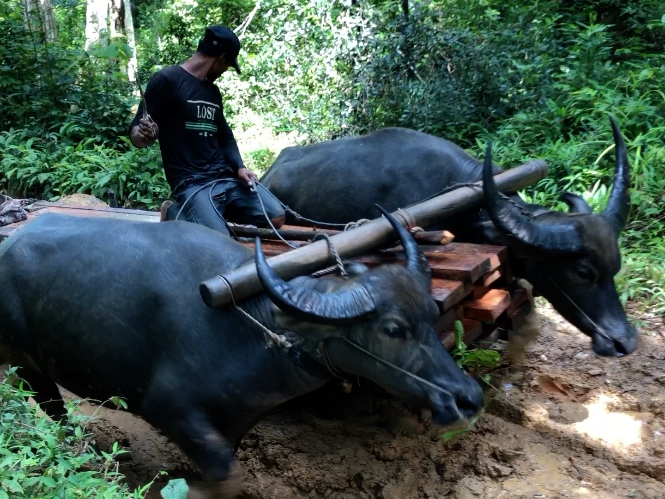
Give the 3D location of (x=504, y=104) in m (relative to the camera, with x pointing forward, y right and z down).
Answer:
(8.37, 2.19, -1.85)

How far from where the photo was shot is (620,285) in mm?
5414

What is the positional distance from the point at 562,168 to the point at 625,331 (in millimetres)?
3364

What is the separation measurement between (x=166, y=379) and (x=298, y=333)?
691 millimetres

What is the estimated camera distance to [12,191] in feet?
30.8

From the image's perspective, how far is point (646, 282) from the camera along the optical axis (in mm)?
5434

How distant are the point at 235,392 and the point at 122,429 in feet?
6.16

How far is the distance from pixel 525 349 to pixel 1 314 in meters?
3.35

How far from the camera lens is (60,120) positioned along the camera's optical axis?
413 inches

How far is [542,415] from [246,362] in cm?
243

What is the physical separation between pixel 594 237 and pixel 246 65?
9676 mm

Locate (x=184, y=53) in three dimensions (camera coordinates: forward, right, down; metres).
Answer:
(13.52, -3.08, -4.07)

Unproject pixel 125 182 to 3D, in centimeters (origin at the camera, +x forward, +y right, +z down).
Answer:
(876, -280, -90)

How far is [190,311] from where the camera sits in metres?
3.13

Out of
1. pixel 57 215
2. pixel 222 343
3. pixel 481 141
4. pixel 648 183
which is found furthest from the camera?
pixel 481 141

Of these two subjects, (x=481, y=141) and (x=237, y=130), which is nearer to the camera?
(x=481, y=141)

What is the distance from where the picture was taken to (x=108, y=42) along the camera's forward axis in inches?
370

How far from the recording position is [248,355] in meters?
3.06

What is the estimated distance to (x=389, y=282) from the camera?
287cm

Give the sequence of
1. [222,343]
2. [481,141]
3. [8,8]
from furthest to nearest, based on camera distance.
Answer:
[8,8] → [481,141] → [222,343]

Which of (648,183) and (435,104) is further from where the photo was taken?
(435,104)

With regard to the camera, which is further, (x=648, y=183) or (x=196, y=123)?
(x=648, y=183)

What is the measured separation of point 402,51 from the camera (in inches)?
347
